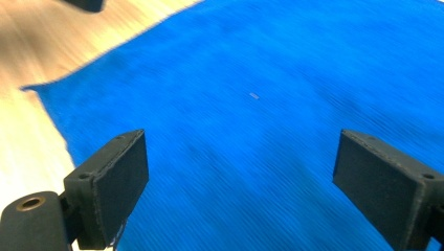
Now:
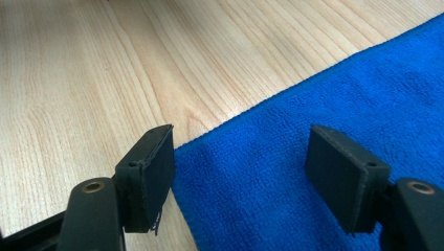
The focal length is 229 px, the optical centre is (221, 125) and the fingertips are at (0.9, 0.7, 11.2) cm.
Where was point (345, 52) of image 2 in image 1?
[163, 12]
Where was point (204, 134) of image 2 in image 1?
[68, 75]
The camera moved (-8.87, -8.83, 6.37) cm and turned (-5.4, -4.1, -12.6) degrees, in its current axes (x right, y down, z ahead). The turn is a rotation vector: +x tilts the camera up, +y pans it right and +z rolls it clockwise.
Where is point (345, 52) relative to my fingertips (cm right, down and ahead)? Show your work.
Match in image 1: (163, 12)
Lens distortion: small
Without the rotation = (163, 12) rotated by (5.4, 4.1, 12.6) degrees = (207, -23)
Disparity in x = 207 − 345 = -138 px
Pixels from centre = 207 − 221 = -14 px
Depth = (focal length × move right − pixels from centre × move ahead) / disparity = (229 × (-8.87) − (-14) × 6.37) / (-138) = (-2031.23 − (-89.18)) / (-138) = -1942.05 / (-138) = 14.1 cm
Right of the camera = (x − centre x) × depth / focal length = (345 − 221) × 14.1 / 229 = 7.6 cm
Down from the camera = (y − centre y) × depth / focal length = (52 − 125) × 14.1 / 229 = -4.5 cm
From the fingertips = (right, down, depth) − fingertips = (7.6, -4.5, 14.1) − (0.9, 0.7, 11.2) = (6.7, -5.2, 2.9) cm
Between the fingers? no
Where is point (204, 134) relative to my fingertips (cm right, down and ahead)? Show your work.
Match in image 1: (68, 75)
Lens distortion: small
Without the rotation = (68, 75) rotated by (5.4, 4.1, 12.6) degrees = (103, 24)
Disparity in y = 24 − 134 = -110 px
Pixels from centre = 24 − 125 = -101 px
Depth = (focal length × move down − pixels from centre × move ahead) / disparity = (229 × (-8.83) − (-101) × 6.37) / (-110) = (-2022.07 − (-643.37)) / (-110) = -1378.7 / (-110) = 12.5 cm
Right of the camera = (x − centre x) × depth / focal length = (204 − 221) × 12.5 / 229 = -0.9 cm
Down from the camera = (y − centre y) × depth / focal length = (134 − 125) × 12.5 / 229 = 0.5 cm
From the fingertips = (right, down, depth) − fingertips = (-0.9, 0.5, 12.5) − (0.9, 0.7, 11.2) = (-1.8, -0.2, 1.3) cm
Between the fingers? maybe
